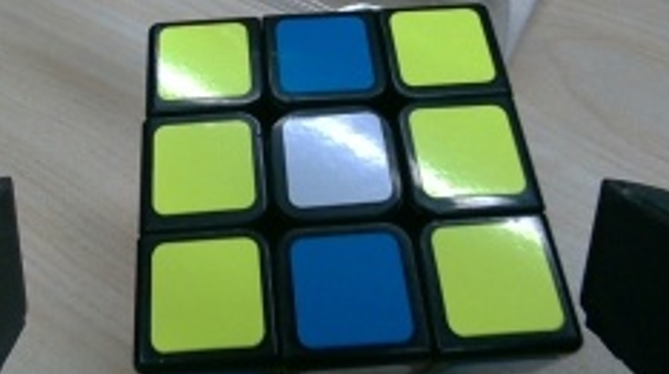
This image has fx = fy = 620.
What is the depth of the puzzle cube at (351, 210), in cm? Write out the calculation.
Actual size: about 5.5 cm
Endpoints: (142, 226), (538, 197)
Size in pixels = sqrt((538 - 142)^2 + (226 - 197)^2) = 397 px
Depth = focal length * actual size / size in pixels = 620 * 5.5 / 397 = 8.6 cm
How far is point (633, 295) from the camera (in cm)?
8.2
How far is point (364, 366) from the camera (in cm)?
7.8
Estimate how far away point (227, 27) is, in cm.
10.3
